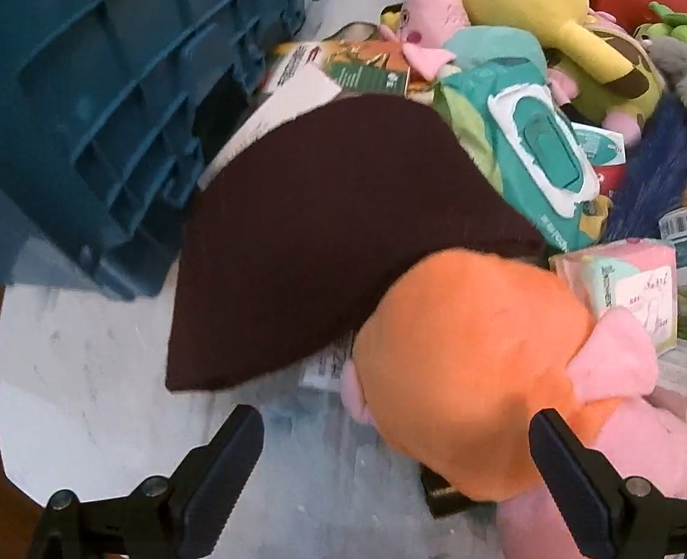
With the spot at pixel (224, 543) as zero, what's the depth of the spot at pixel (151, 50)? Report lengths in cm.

-3.9 centimetres

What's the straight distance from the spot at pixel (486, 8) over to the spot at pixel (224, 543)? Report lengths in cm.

50.1 centimetres

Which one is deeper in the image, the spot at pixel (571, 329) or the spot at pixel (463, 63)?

The spot at pixel (463, 63)

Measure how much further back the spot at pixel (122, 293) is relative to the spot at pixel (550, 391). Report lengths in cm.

14.3 centimetres

